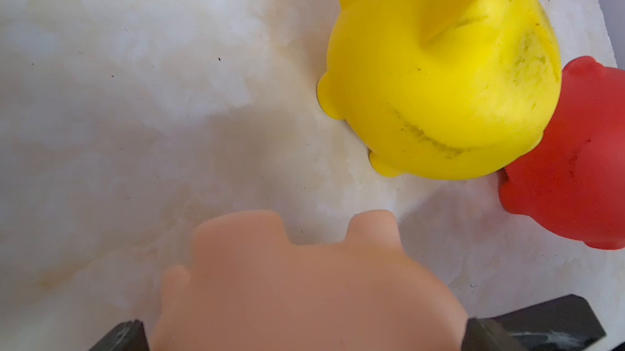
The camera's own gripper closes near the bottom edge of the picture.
Q1. The gripper needs to line up with the yellow piggy bank located at x=442, y=62; what side-to-side move does that take? In cm, please. Number only. Count right as positive.
A1. 5.5

Q2. Distance, please: fingertips to the red piggy bank located at x=611, y=174. In cm, please. Number only.
A2. 22.7

Q3. Camera-to-yellow piggy bank located at x=442, y=62 range? In cm, please. Number only.
A3. 13.9

